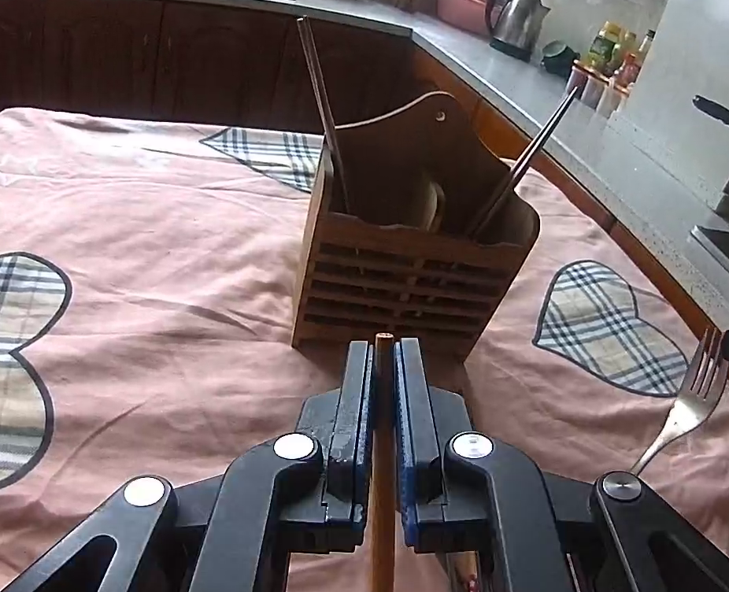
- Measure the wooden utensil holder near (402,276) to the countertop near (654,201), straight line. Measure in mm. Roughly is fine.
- 586 mm
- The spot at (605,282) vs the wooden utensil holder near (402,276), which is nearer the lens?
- the wooden utensil holder near (402,276)
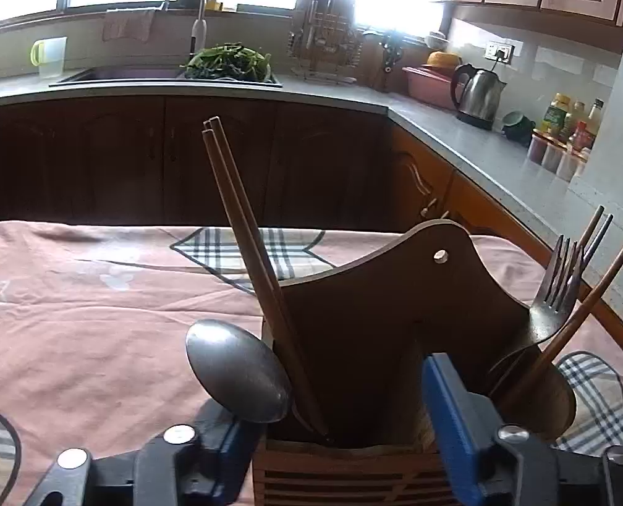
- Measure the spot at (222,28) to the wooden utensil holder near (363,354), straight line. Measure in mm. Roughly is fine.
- 1631 mm
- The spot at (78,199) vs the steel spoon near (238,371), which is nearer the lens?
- the steel spoon near (238,371)
